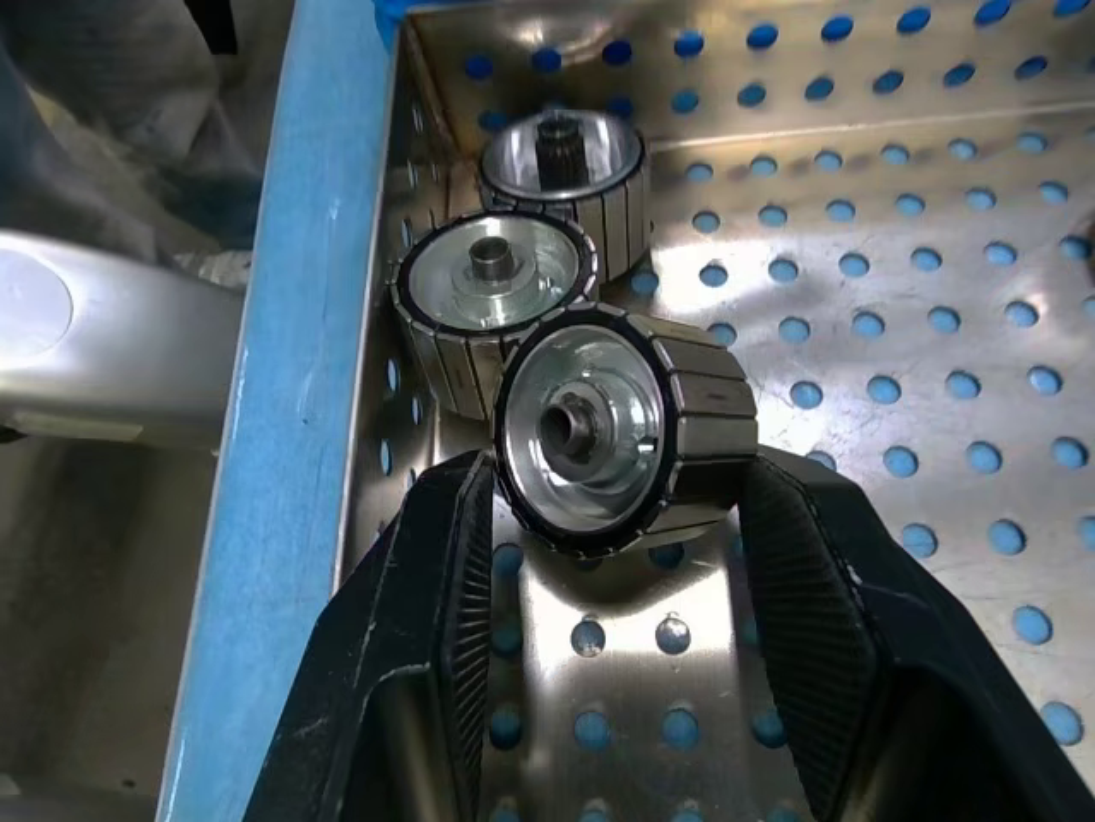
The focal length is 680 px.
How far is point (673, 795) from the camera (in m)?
0.102
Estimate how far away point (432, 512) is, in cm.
8.5
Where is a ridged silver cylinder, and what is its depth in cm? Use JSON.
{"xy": [705, 398], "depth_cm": 9.7}
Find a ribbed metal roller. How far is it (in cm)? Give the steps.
Position in the image: (625, 411)
Endpoints: (497, 406), (742, 469)
Span in pixels = sqrt((742 - 497)^2 + (469 - 406)^2) = 253 px
True span: about 4.0 cm
Depth = focal length * true span / span in pixels = 680 * 4.0 / 253 = 10.8 cm
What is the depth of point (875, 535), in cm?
7.3
